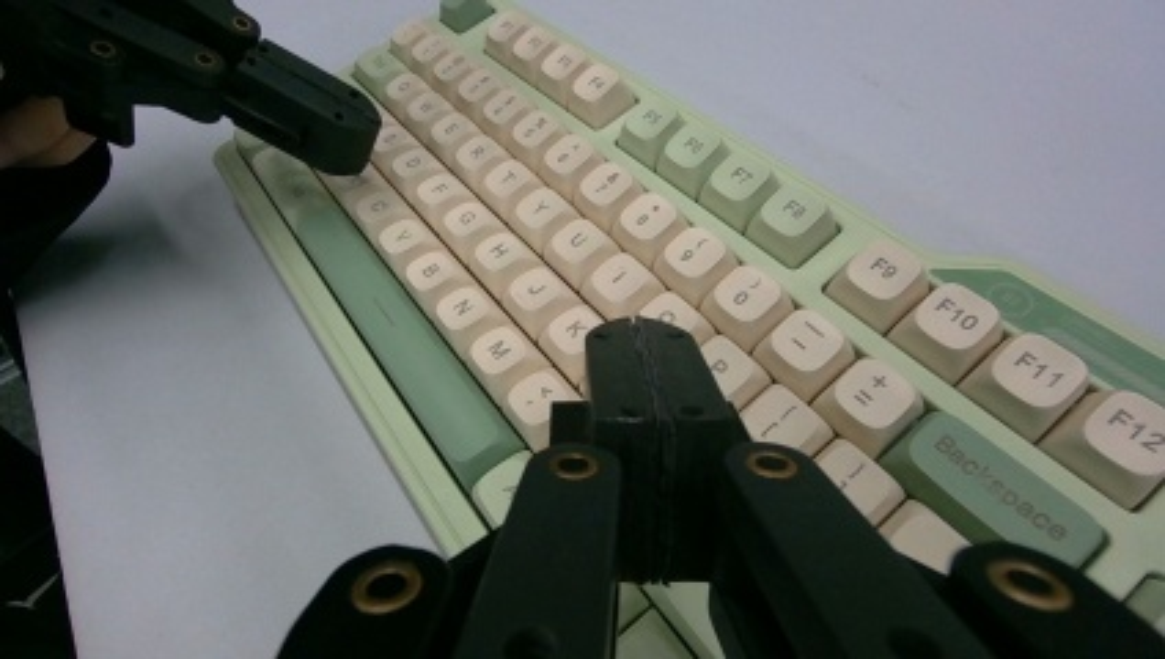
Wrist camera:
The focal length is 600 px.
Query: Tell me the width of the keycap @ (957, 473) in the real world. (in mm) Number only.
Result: 19
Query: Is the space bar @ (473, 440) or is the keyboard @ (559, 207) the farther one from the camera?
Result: keyboard
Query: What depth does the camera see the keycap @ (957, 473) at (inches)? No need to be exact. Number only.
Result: 5
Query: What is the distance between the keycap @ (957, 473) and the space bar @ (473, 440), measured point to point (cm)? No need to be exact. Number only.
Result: 10
